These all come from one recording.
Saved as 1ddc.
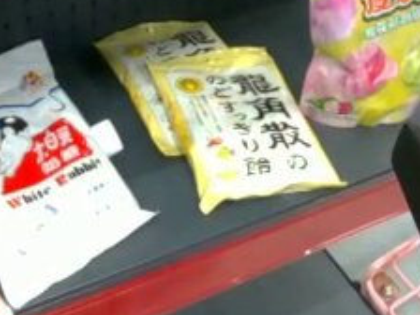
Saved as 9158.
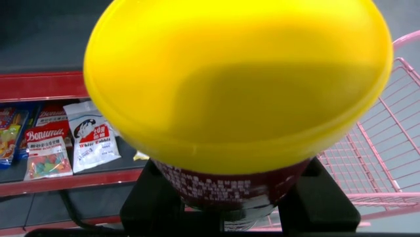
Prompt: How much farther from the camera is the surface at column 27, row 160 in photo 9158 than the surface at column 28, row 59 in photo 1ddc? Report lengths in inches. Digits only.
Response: 4.1

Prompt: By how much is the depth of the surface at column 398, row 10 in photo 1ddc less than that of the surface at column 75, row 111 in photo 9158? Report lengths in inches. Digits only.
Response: 4.7

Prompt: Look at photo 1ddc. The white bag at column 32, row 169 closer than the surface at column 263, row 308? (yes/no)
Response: Yes

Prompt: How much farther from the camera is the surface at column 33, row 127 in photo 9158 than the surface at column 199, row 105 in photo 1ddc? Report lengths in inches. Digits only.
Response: 4.3

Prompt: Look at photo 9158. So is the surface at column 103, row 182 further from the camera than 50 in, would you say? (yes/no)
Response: No

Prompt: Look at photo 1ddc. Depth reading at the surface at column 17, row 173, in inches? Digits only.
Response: 18.5

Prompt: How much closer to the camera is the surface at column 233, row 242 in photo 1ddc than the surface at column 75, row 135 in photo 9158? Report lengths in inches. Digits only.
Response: 5.8

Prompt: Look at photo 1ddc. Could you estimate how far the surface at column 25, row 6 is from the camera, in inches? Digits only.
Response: 23.0

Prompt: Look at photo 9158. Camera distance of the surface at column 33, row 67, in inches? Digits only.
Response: 11.9

